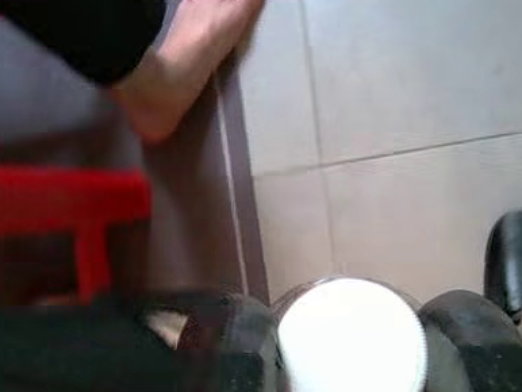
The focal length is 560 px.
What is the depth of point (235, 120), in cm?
68.7
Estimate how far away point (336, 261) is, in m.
0.66
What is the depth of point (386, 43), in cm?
63.9
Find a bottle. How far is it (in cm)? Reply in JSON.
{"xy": [353, 372], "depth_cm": 9.0}
